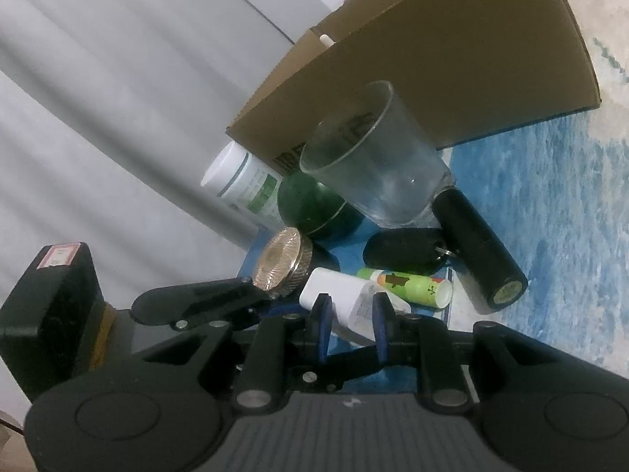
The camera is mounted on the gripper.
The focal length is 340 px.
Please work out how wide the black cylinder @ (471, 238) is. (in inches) Around 0.8 in, I'd say.
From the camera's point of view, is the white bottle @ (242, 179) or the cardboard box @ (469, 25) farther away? The white bottle, by depth.
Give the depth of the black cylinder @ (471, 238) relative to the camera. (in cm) Maybe 15.8 cm.
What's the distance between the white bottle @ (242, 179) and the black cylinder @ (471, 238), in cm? About 19.3 cm.
